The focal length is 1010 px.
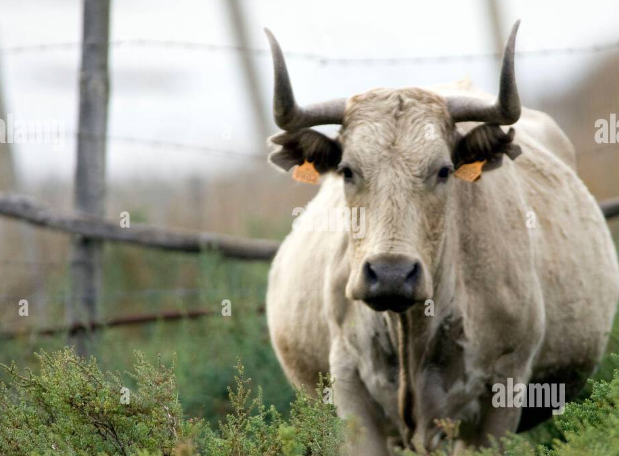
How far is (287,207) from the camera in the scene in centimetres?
1134

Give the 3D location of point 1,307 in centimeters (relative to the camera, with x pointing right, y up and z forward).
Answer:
(-284, -73, 936)

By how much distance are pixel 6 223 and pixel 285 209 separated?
9.81 feet

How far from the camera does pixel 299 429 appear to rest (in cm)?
375

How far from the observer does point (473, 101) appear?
474 cm

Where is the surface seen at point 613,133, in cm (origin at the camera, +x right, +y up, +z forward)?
(206, 64, 682)

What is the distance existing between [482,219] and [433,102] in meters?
0.64

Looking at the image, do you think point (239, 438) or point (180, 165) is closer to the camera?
point (239, 438)

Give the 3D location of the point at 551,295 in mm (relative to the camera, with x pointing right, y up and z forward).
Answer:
(1280, -357, 5305)

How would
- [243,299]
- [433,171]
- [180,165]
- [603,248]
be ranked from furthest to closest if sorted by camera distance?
[180,165]
[243,299]
[603,248]
[433,171]

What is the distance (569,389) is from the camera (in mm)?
5710

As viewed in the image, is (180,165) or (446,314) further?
(180,165)

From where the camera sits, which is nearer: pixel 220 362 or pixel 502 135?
pixel 502 135

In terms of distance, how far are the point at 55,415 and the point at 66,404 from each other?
5.6 inches

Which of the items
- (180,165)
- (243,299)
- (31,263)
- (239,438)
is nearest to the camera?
(239,438)

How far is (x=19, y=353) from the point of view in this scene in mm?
7303

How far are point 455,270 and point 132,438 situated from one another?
5.75 ft

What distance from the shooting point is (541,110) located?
351 inches

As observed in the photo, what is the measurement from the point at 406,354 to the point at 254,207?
696cm

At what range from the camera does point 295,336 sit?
5502mm

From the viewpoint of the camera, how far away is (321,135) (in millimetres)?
4801

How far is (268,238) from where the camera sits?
10933 mm

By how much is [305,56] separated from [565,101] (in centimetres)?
266
